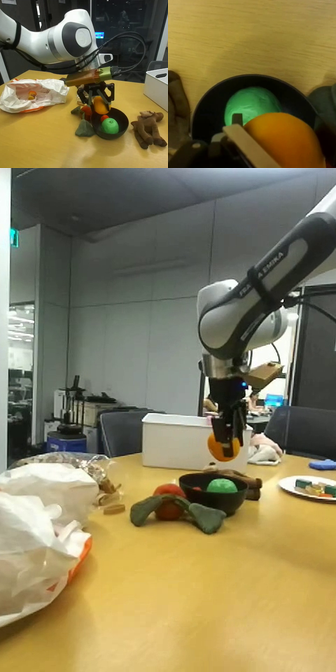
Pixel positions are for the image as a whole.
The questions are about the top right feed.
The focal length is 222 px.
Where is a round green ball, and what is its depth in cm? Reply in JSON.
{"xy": [253, 102], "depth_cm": 27.0}
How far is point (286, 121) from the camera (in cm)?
14.0
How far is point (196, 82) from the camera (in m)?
0.35
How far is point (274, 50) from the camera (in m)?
0.31
